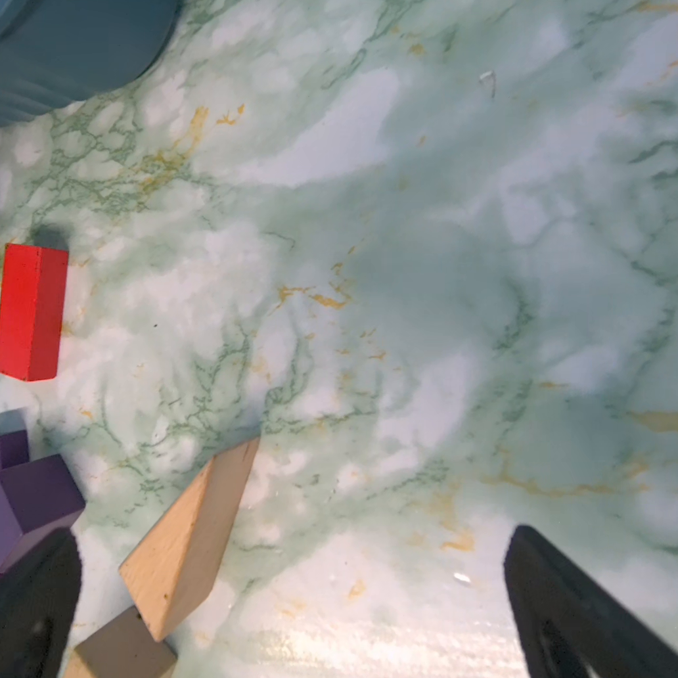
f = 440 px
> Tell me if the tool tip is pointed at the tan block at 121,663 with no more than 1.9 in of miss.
No
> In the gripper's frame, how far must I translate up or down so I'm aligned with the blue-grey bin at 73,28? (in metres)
Up 0.099 m
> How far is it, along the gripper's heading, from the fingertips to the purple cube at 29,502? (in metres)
0.069 m
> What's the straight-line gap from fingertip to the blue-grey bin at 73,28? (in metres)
0.170 m
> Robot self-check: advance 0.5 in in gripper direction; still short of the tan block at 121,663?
Yes
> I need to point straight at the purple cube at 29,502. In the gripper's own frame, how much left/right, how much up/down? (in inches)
Left 4.3 in, down 2.7 in
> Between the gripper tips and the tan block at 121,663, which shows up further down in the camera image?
The tan block at 121,663
